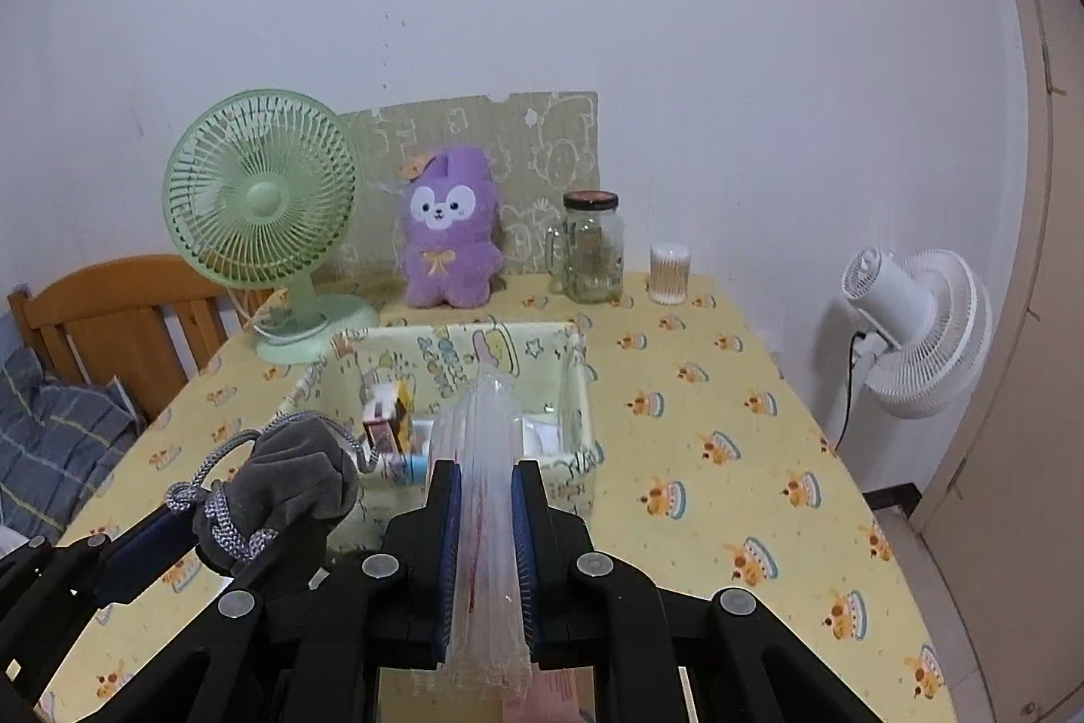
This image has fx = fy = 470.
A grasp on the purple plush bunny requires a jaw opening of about 12 cm.
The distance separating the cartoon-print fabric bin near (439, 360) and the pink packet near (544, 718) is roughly 27 cm.
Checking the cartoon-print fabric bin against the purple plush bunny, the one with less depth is the cartoon-print fabric bin.
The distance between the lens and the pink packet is 19 cm.
